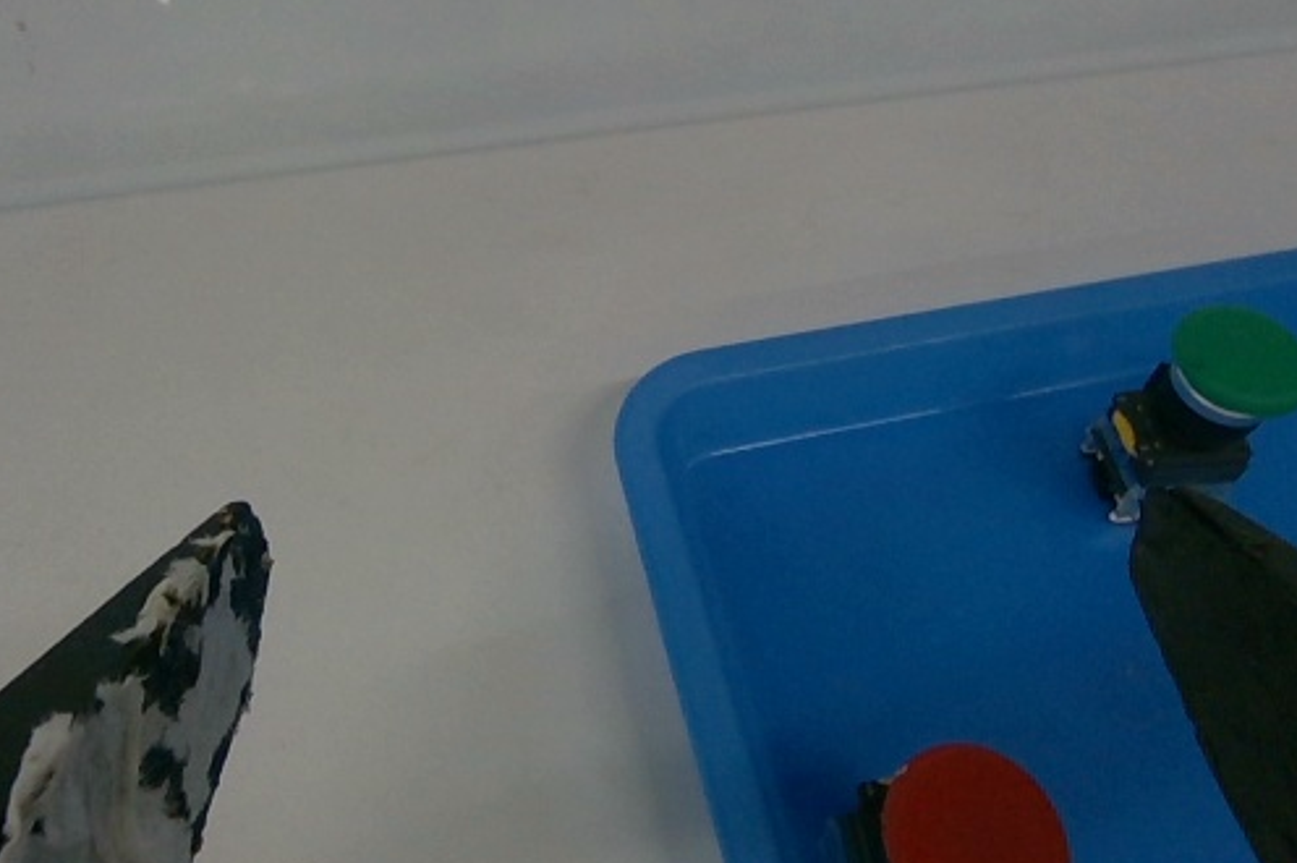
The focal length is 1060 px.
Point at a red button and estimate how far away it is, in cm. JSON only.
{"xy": [971, 827], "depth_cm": 21.6}
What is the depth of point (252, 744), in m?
0.29
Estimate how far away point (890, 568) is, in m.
0.33
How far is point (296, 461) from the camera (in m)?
0.36
